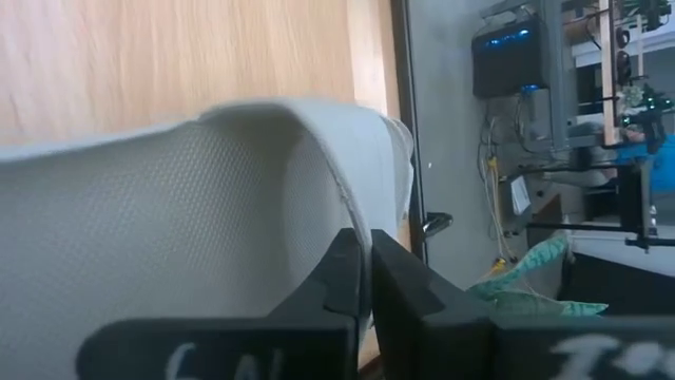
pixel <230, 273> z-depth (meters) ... 0.19
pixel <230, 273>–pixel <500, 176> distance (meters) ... 3.37
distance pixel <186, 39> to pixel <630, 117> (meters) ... 3.45
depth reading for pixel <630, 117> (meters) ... 2.68
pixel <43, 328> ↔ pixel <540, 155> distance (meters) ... 3.64
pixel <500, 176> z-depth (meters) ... 3.16
